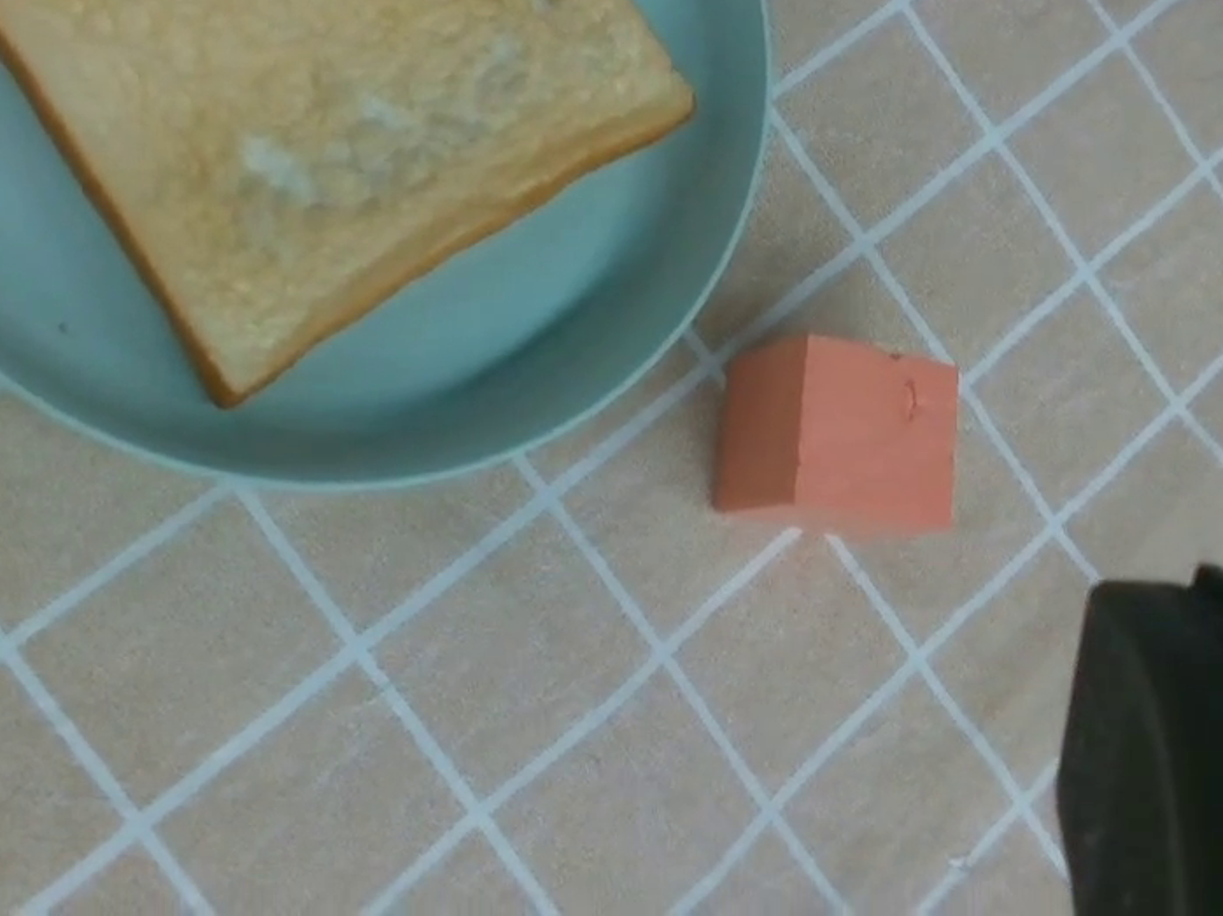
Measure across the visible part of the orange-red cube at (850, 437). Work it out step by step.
Real size ≈ 4.8 cm
Endpoints: (721, 419), (955, 452)
Size in pixels = √((955 - 721)² + (452 - 419)²) = 236 px
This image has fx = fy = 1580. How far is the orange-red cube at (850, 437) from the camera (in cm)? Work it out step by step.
Depth = focal length × real size / size in pixels = 1580 × 4.8 / 236 = 32.1 cm
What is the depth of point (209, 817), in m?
0.286
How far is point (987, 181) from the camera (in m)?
0.375
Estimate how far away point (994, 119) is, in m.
0.380
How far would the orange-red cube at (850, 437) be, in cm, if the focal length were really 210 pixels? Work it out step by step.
Depth = focal length × real size / size in pixels = 210 × 4.8 / 236 = 4.3 cm
